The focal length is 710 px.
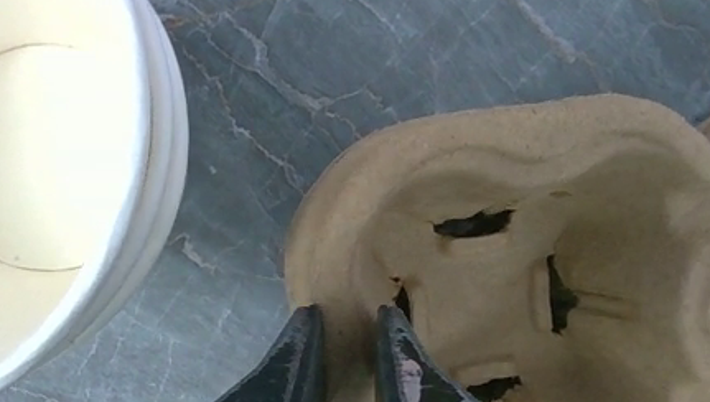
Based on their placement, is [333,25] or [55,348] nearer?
[55,348]

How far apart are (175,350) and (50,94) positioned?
9.0 centimetres

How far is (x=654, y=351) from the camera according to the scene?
0.571 ft

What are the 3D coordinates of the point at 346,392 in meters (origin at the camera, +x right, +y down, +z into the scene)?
(-0.002, 0.040, 0.146)

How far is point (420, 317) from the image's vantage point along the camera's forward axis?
20.0cm

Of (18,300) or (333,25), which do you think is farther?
(333,25)

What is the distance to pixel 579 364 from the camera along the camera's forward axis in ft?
0.66

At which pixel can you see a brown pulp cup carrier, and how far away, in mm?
(669, 285), 168 mm

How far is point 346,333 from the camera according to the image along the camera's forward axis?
146 millimetres

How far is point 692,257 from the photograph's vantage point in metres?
0.16

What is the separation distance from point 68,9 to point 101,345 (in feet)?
0.37

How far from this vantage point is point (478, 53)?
24.4 cm

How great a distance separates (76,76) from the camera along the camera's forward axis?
7.53 inches

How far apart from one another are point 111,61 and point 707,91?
0.656 ft

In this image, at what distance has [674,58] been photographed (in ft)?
0.83

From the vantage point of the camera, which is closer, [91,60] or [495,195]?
[495,195]

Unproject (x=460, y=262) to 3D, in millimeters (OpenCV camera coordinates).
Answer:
(30, 18, 202)

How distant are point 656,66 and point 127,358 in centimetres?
20.6
